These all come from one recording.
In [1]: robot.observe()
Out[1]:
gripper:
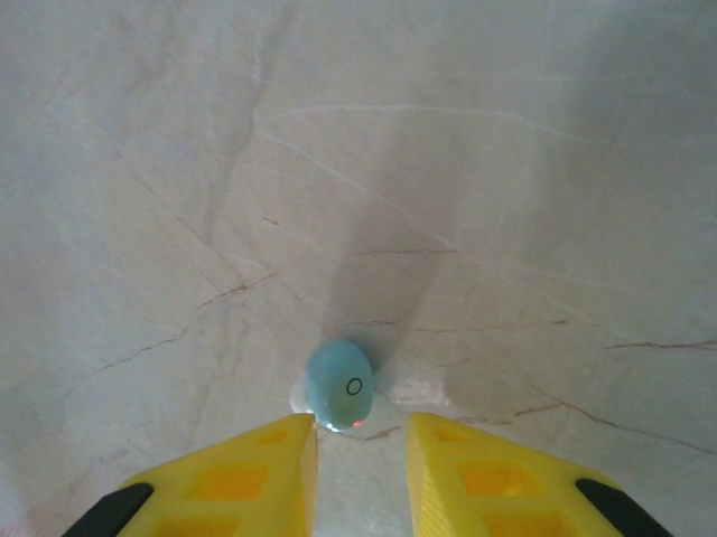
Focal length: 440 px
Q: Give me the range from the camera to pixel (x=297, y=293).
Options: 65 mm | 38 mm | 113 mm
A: 113 mm
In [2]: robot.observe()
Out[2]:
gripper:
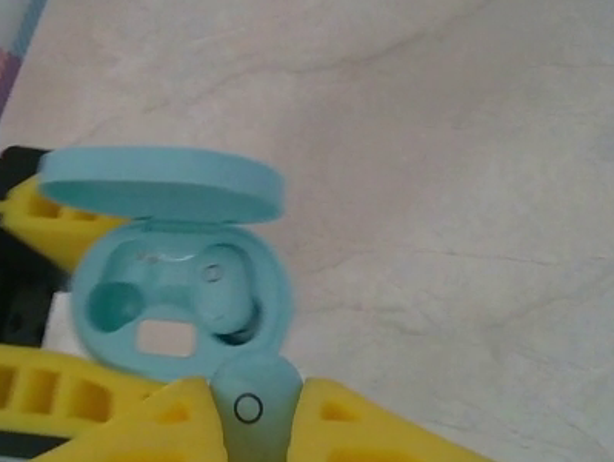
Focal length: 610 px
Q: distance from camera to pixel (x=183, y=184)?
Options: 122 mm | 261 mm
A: 122 mm
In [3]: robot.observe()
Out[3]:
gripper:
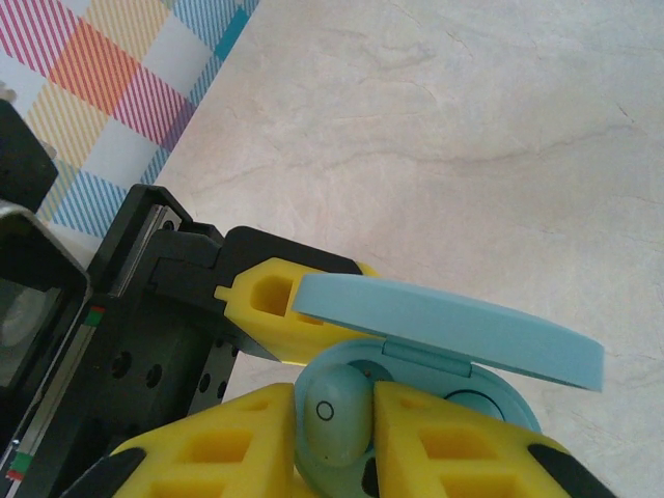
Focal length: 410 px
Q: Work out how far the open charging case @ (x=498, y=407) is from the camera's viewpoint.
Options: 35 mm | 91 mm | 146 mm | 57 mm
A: 91 mm
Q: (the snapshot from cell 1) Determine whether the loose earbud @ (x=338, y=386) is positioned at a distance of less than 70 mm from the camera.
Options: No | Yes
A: No
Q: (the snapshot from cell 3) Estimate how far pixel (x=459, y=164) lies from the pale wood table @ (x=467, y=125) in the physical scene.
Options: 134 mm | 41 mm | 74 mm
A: 41 mm
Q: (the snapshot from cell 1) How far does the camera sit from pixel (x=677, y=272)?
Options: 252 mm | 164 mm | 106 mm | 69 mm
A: 69 mm
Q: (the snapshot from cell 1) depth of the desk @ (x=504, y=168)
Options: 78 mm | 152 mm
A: 78 mm
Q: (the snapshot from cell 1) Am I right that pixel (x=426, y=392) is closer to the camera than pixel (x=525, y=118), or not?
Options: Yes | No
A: No
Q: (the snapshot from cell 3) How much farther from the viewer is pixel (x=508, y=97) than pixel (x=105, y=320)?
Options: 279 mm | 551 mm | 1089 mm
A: 279 mm
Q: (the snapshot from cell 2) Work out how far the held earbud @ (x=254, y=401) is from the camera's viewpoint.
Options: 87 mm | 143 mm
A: 87 mm
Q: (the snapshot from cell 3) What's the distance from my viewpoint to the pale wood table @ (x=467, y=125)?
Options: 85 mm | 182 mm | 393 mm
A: 393 mm
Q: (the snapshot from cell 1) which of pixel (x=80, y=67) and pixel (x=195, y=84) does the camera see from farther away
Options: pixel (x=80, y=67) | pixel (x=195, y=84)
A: pixel (x=80, y=67)
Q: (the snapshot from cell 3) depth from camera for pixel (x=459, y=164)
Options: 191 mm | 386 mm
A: 386 mm
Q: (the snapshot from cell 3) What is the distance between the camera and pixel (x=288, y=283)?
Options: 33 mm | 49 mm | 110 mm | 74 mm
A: 110 mm
